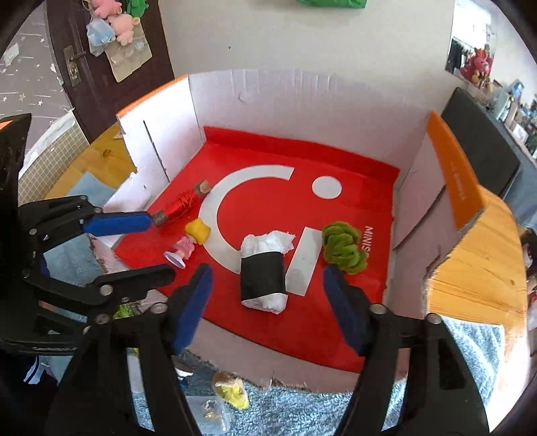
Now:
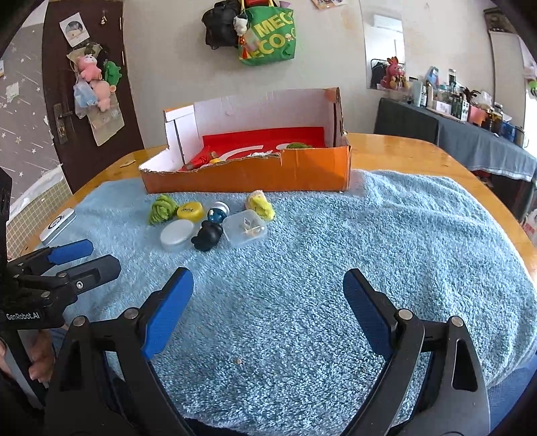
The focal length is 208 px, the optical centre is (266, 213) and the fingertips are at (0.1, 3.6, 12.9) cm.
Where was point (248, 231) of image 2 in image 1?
[210, 417]
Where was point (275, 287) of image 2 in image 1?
out of view
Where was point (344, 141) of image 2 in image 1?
[424, 303]
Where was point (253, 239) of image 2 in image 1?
[214, 425]
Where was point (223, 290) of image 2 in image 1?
out of view
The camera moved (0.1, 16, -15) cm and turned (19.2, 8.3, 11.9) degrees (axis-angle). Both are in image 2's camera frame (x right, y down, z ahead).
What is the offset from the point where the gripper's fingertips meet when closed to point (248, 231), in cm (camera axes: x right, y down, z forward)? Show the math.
In image 1: (210, 417)
Lens distortion: too large to triangulate
Depth by eye ≈ 16.8 cm
Right of the camera = (x - centre x) · depth / focal length = (248 - 266) · 16.8 / 208 = -1.5 cm
Down from the camera = (y - centre y) · depth / focal length = (231 - 213) · 16.8 / 208 = 1.5 cm
Offset = (right, down, depth) - fingertips = (-1.5, 1.5, 16.8) - (0.1, 3.6, 12.9) = (-1.6, -2.1, 3.9) cm
Would the fingertips close on that exact spot? no
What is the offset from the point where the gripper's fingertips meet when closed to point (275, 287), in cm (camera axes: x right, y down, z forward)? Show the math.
In image 1: out of view, so can't triangulate
Depth by eye ≈ 13.7 cm
Right of the camera ≈ 0.6 cm
Down from the camera ≈ 5.1 cm
Offset = (right, down, depth) - fingertips = (0.6, 5.1, 13.7) - (0.1, 3.6, 12.9) = (0.5, 1.5, 0.8) cm
Would the fingertips close on that exact spot? maybe
